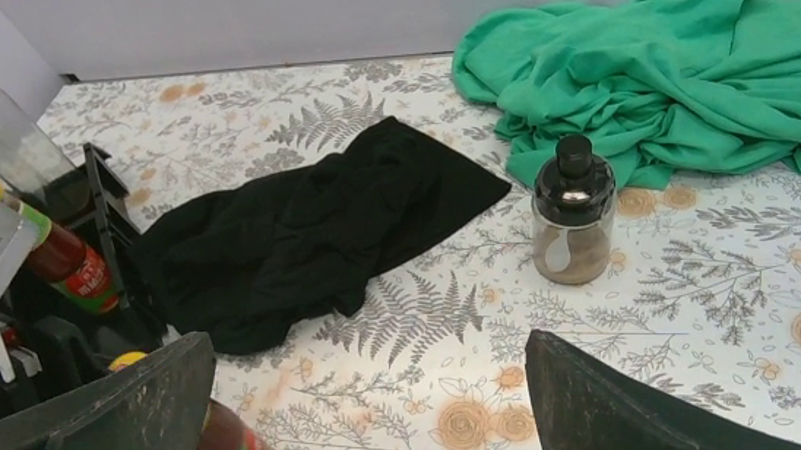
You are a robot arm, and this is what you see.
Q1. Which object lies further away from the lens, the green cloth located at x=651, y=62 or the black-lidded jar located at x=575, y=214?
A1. The green cloth is farther.

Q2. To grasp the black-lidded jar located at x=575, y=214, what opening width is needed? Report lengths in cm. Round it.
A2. roughly 6 cm

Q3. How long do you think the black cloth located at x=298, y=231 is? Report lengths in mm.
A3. It's about 360 mm long.

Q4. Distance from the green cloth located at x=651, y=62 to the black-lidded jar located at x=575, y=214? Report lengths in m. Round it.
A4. 0.19 m or so.

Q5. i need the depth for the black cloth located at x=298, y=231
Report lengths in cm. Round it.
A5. Approximately 53 cm.

